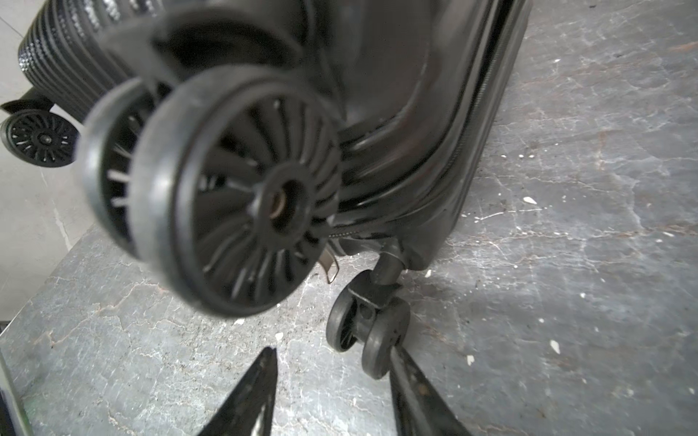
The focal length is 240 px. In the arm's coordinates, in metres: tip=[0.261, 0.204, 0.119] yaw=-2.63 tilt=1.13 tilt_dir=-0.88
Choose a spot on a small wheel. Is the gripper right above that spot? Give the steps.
Small wheel: at (372, 331)
Where the gripper would land: (377, 374)
Error right in the image ≈ 0.000 m
Error up in the image ≈ 0.021 m
Image right, in the arm's axes = (cos(yaw), sin(yaw)) = (cos(-2.63), sin(-2.63)) = (-0.872, -0.490)
Image up, in the arm's axes = (-sin(yaw), cos(yaw)) = (0.490, -0.872)
Move = error right × image right + error up × image up = 0.000 × (-0.872, -0.490) + 0.021 × (0.490, -0.872) = (0.010, -0.018) m
Target = tip + move = (0.261, 0.204) + (0.010, -0.018) = (0.271, 0.186) m
Length of the move = √(0.010² + (-0.018)²) = 0.021 m
Lined up (within 0.02 m)? 0.021 ≥ 0.02, so no
